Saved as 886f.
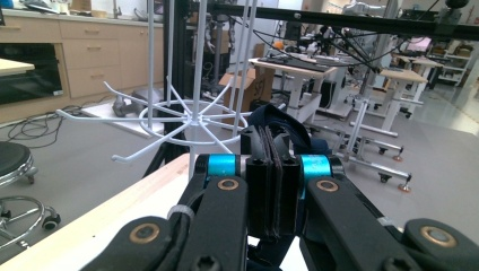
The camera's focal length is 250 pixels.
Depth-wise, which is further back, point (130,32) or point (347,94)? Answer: point (347,94)
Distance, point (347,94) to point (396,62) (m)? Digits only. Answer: 1.19
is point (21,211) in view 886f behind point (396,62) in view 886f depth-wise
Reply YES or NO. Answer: NO
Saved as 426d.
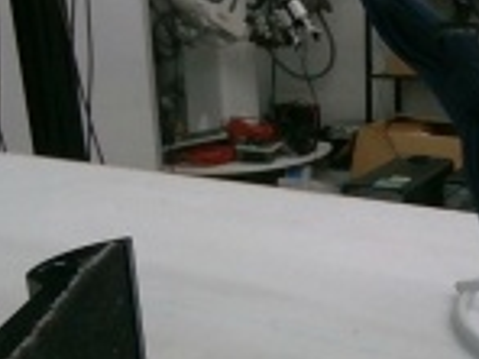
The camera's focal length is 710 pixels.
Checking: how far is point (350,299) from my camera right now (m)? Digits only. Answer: 0.33
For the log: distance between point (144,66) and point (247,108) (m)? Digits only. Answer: 0.74
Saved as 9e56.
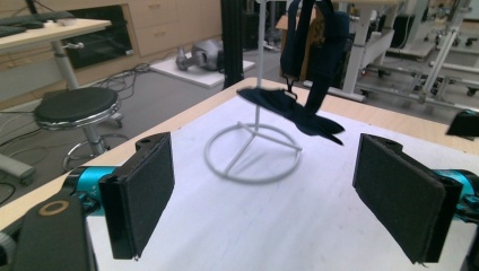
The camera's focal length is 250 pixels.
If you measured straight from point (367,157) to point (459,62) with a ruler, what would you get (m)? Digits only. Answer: 3.36
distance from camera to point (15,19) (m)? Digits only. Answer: 1.26
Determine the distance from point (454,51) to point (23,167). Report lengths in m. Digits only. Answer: 4.08
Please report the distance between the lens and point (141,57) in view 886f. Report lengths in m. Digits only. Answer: 2.92
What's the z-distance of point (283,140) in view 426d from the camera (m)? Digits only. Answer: 2.93
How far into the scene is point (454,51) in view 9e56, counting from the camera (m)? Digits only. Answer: 2.83
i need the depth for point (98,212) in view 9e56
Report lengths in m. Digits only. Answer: 0.07
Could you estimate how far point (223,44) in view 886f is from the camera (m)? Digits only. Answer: 3.64
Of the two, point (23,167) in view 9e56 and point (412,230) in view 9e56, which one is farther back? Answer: point (23,167) in view 9e56
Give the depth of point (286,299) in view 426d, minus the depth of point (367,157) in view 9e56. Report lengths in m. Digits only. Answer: 0.24
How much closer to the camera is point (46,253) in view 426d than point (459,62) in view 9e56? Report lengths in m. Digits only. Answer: 2.08
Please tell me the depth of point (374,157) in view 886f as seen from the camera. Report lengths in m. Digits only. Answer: 2.16
